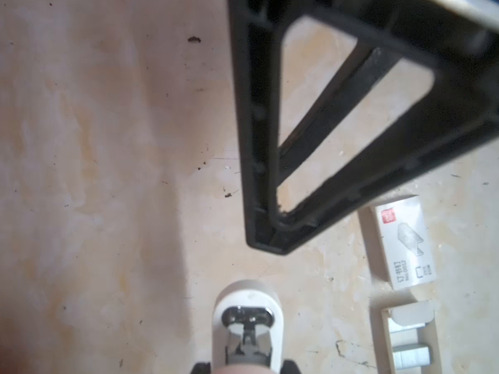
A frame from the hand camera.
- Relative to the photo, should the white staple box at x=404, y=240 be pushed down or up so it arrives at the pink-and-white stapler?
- down
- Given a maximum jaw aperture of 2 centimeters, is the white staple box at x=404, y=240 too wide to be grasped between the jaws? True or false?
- true
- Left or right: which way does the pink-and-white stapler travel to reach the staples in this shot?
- right
